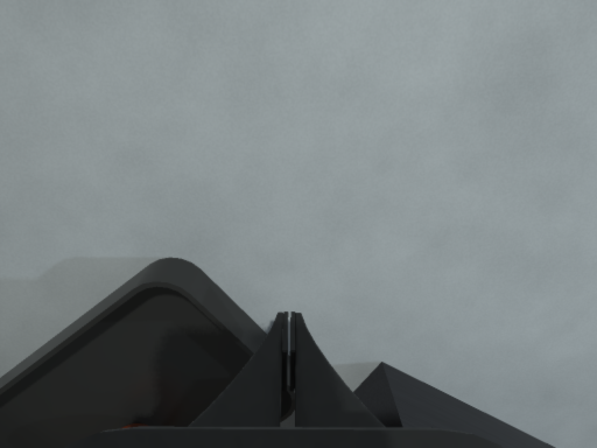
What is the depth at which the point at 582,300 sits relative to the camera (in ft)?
0.499

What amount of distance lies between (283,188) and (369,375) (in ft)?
0.318

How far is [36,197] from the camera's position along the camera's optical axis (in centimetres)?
12.7

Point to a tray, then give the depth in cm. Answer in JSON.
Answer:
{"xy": [133, 362], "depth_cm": 15.4}

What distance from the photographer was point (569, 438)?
0.188 meters

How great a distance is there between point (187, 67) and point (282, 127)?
0.112 ft

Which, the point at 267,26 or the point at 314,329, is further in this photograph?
the point at 314,329

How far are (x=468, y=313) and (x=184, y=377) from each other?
0.124m

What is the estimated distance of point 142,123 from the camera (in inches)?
4.63

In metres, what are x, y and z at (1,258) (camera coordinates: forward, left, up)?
(0.136, 0.111, -0.013)

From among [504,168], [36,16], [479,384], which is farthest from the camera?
[479,384]

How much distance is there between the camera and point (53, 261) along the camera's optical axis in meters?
0.137

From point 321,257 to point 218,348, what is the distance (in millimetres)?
59

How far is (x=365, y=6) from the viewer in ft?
0.348

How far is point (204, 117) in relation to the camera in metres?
0.117

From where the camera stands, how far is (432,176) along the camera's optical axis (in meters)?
0.128

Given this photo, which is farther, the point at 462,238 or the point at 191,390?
the point at 191,390

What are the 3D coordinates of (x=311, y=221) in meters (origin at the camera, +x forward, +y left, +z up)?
(0.133, -0.005, 0.001)
